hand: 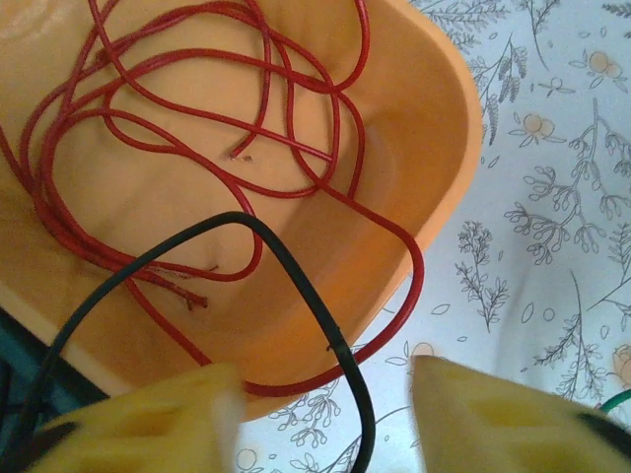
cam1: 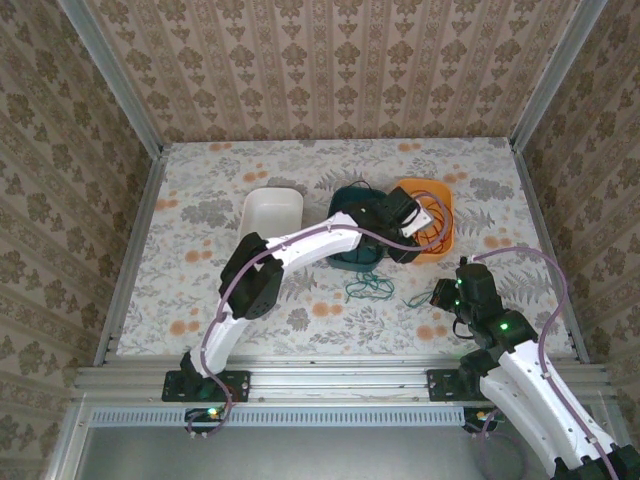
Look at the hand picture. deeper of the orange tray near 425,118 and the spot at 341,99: the spot at 341,99
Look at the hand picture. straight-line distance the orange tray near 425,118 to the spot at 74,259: 0.15 meters
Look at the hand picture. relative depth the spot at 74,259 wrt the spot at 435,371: 0.08 meters
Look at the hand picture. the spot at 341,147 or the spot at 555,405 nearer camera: the spot at 555,405
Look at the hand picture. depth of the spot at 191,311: 0.17 meters
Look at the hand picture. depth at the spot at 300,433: 0.18 meters
